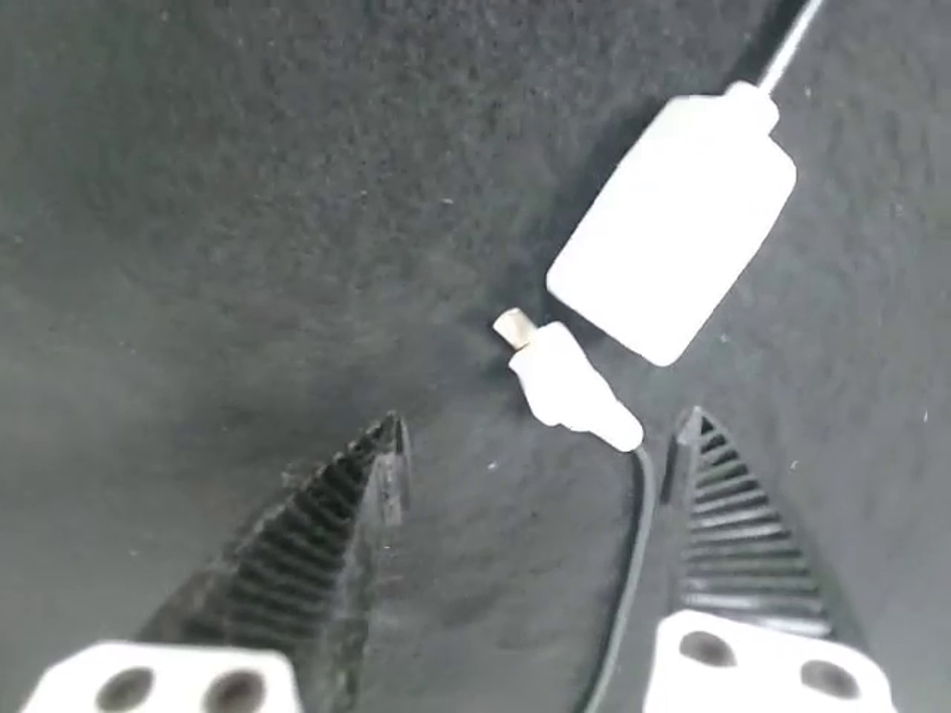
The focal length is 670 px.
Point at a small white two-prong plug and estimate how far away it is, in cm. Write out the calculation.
Location: (563, 383)
Opposite edges: (531, 409), (590, 364)
Apparent size = sqrt((590 - 531)**2 + (409 - 364)**2) = 74 px
Actual size ~ 1.8 cm
Distance from the camera = focal length * actual size / apparent size = 670 * 1.8 / 74 = 16.3 cm
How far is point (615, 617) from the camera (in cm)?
21.6
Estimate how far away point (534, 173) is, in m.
0.145
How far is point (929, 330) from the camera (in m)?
0.205
